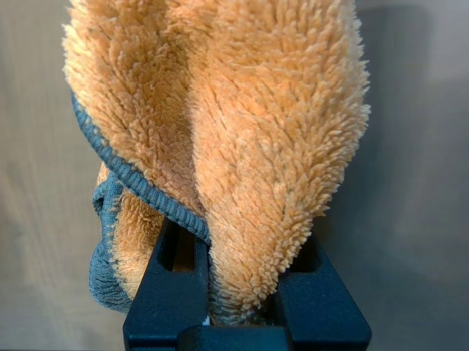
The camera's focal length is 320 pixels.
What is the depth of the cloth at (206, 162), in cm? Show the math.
Actual size ≈ 5.4 cm
Endpoints: (104, 162), (349, 162)
Size in the image = 349 - 104 = 245 px
Distance from the camera = focal length * actual size / size in the image = 320 * 5.4 / 245 = 7.1 cm
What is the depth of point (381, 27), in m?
0.08
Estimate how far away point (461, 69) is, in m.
0.07
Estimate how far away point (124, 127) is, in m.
0.07
